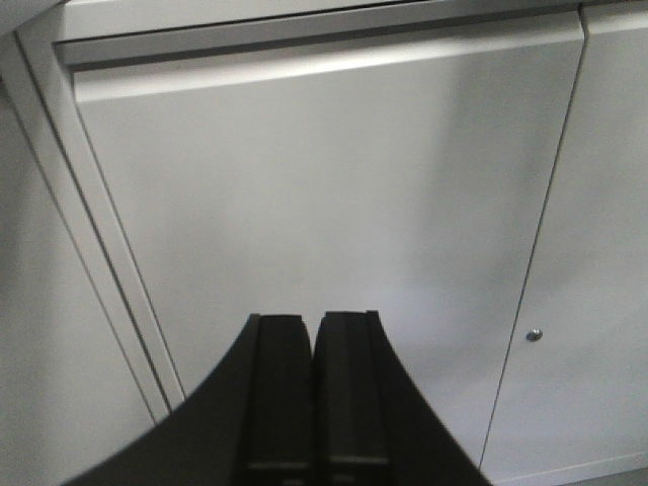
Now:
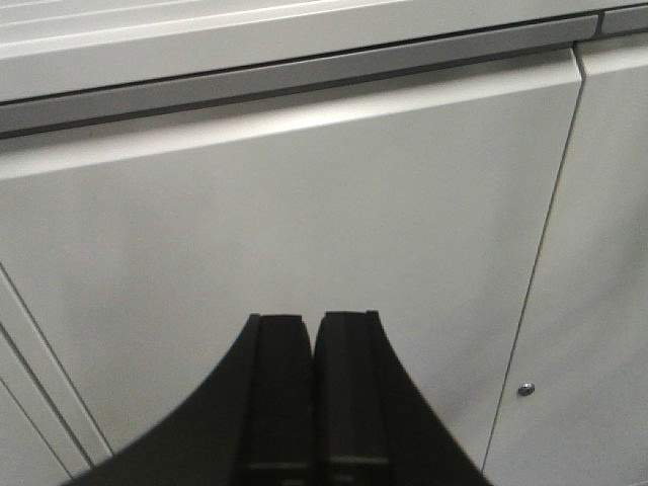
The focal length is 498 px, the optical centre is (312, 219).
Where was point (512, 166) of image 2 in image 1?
[521, 116]
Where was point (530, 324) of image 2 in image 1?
[537, 270]
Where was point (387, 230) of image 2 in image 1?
[407, 170]
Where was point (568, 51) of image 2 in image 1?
[574, 13]
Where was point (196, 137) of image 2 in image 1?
[250, 76]
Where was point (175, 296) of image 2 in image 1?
[225, 218]
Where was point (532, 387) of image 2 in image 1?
[539, 333]
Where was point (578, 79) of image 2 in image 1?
[581, 37]
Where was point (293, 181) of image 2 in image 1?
[328, 120]
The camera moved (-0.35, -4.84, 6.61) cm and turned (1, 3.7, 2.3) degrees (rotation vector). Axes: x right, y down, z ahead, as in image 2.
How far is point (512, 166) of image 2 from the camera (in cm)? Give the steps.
In image 1: (521, 116)
Lens distortion: small
Corrected for the turn = (521, 116) rotated by (-1, -3.7, -2.3) degrees = (480, 120)
Parallax in y = 120 − 166 = -46 px
Pixels from centre = 120 − 219 = -99 px
Depth = (focal length × move down − pixels from centre × move ahead) / parallax = (498 × (-4.84) − (-99) × 6.61) / (-46) = (-2410.32 − (-654.39)) / (-46) = -1755.93 / (-46) = 38.2 cm
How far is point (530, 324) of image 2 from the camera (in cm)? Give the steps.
In image 1: (537, 270)
Lens distortion: small
Corrected for the turn = (537, 270) rotated by (-1, -3.7, -2.3) degrees = (502, 269)
Parallax in y = 269 − 324 = -55 px
Pixels from centre = 269 − 219 = 50 px
Depth = (focal length × move down − pixels from centre × move ahead) / parallax = (498 × (-4.84) − 50 × 6.61) / (-55) = (-2410.32 − 330.5) / (-55) = -2740.82 / (-55) = 49.8 cm
